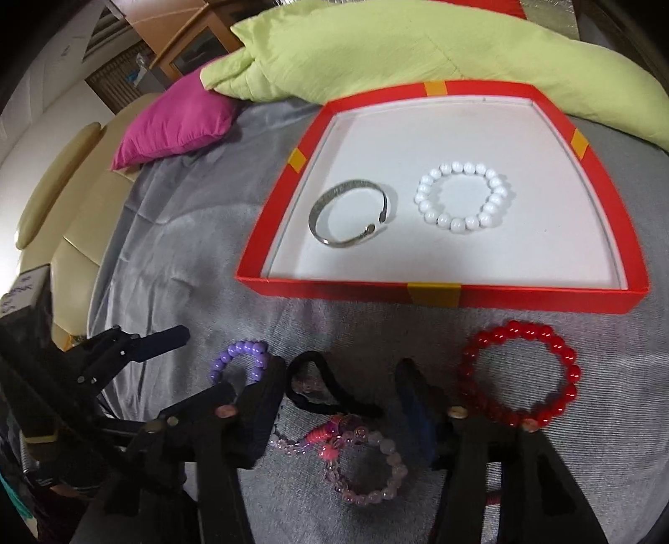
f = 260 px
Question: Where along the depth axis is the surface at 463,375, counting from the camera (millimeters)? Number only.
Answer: 113

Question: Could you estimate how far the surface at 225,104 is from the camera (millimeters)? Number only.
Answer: 383

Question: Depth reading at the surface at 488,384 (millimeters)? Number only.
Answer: 106

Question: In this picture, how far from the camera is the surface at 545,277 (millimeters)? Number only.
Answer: 110

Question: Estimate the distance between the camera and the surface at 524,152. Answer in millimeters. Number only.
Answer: 148

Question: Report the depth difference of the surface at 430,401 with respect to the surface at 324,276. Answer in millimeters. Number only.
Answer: -94

